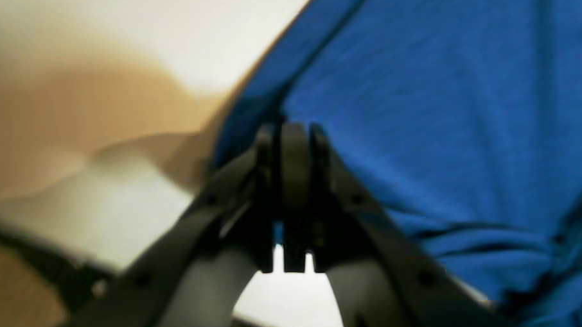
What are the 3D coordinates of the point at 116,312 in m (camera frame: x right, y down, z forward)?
(-0.028, 0.024, 0.056)

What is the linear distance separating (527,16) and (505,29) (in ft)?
0.07

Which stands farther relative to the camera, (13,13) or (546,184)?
(546,184)

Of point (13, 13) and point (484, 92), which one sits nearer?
point (13, 13)

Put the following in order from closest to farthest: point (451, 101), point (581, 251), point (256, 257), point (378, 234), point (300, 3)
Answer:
point (378, 234) < point (256, 257) < point (300, 3) < point (451, 101) < point (581, 251)

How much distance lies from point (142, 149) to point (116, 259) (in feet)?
0.14

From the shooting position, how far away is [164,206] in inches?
5.47

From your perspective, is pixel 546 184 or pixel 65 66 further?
pixel 546 184

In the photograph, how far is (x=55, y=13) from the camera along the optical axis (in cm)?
11.3

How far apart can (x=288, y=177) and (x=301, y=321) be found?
0.380 ft

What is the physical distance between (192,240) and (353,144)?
121 millimetres

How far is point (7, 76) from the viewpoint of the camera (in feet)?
0.36

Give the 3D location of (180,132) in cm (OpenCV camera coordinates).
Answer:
(-4.3, -1.2, 13.7)

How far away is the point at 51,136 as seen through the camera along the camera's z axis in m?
0.12

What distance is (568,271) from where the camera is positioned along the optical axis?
275 millimetres

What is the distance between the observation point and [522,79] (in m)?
0.22

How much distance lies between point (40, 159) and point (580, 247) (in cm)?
36.2

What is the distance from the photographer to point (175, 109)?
135 mm

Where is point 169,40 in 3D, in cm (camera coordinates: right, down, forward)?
(-4.5, -4.6, 12.9)

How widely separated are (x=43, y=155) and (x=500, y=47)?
0.24 m

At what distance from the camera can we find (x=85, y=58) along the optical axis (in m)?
0.12

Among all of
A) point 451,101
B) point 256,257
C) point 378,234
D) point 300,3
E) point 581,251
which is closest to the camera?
point 378,234

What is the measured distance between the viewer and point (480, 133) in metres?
0.21
